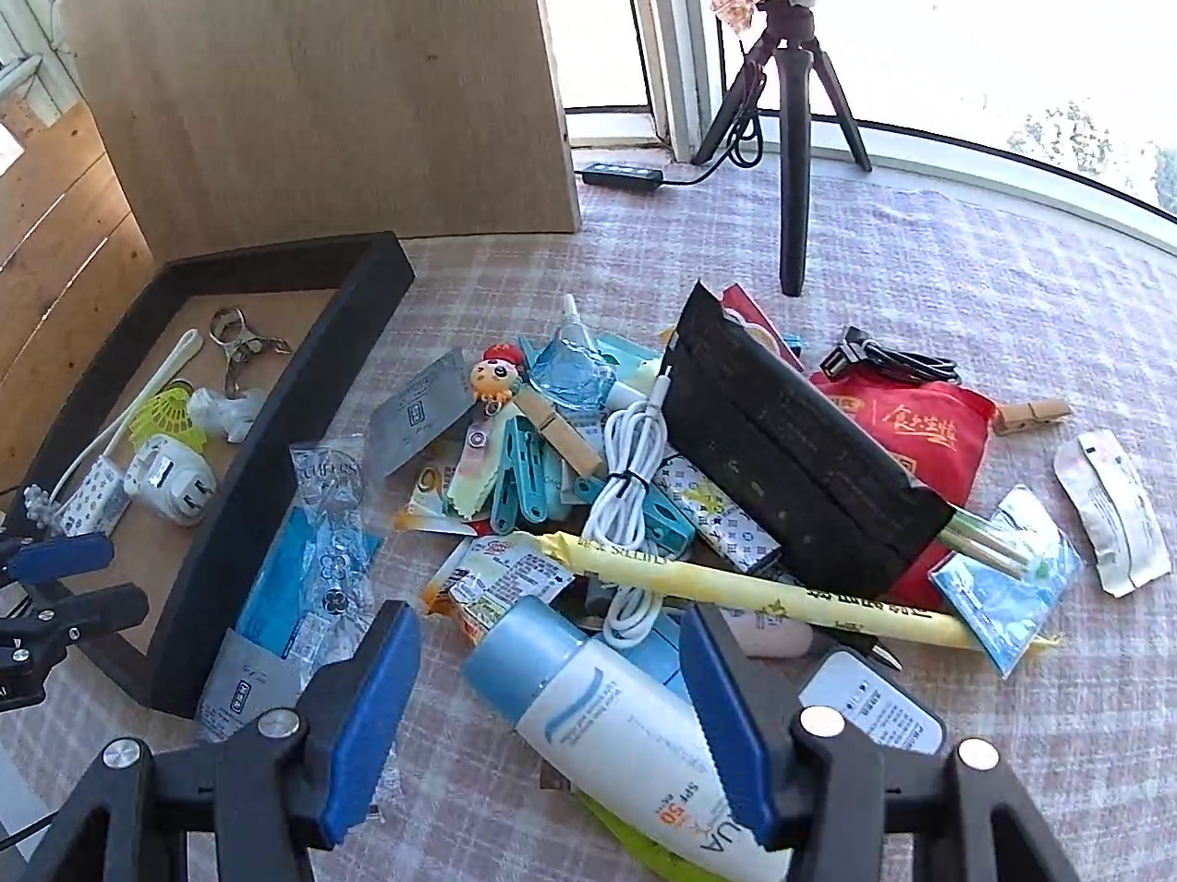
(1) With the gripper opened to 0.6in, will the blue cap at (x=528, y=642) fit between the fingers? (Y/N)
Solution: N
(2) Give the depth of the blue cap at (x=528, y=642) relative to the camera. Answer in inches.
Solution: 7.6
